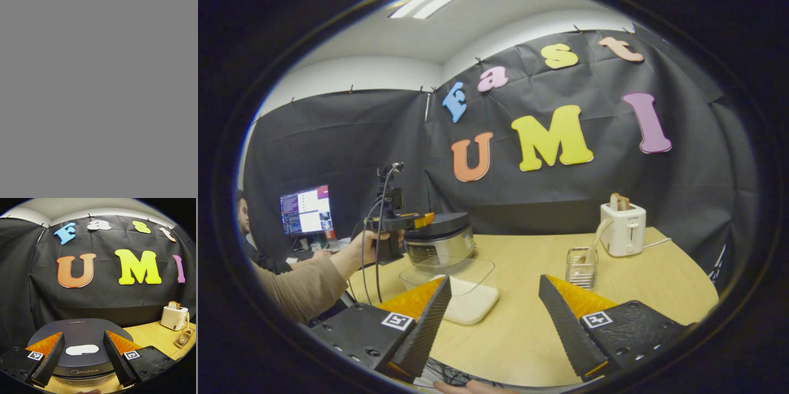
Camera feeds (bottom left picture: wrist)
Determine whether point (125, 301) or the white oval button near (82, 350) is closer to the camera.
The white oval button near (82, 350).
Tell me the distance from the viewpoint to point (25, 292).
52.5 centimeters.
Which lies at the greater depth: point (158, 298) or point (92, 361)?
Point (158, 298).
